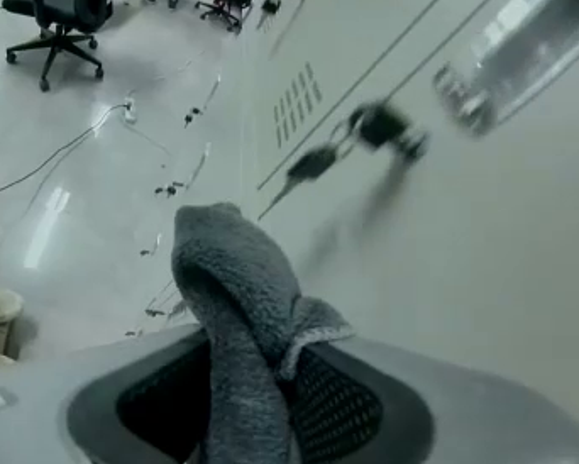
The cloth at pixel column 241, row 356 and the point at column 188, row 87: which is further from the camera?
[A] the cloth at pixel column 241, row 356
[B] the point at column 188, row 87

B

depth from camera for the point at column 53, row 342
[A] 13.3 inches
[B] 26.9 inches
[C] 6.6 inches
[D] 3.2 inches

B

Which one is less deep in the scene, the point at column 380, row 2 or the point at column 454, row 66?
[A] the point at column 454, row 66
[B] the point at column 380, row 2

A

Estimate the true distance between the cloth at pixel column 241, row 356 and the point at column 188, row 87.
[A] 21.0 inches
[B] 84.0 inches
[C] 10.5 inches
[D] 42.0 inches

B

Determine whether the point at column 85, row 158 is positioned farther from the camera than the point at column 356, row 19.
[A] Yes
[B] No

A

